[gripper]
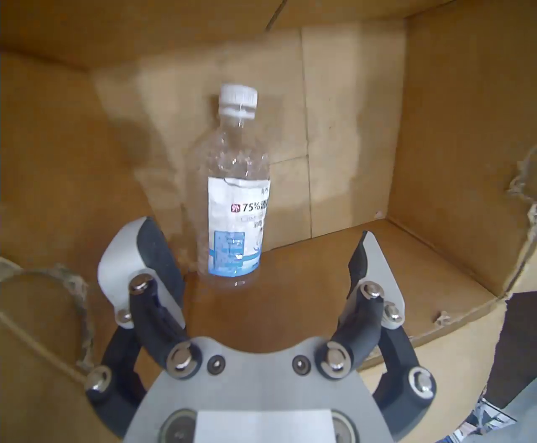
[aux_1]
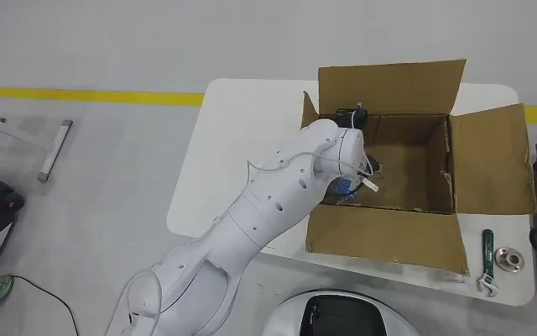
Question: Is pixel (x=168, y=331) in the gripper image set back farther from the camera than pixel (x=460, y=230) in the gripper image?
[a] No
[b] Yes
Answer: a

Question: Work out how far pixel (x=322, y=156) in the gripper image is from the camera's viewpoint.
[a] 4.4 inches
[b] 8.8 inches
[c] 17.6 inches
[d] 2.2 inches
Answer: b

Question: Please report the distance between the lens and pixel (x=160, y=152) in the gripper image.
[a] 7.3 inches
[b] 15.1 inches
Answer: a

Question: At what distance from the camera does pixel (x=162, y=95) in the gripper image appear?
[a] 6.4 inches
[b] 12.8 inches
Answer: a

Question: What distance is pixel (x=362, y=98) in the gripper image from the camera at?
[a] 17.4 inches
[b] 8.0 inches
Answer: b

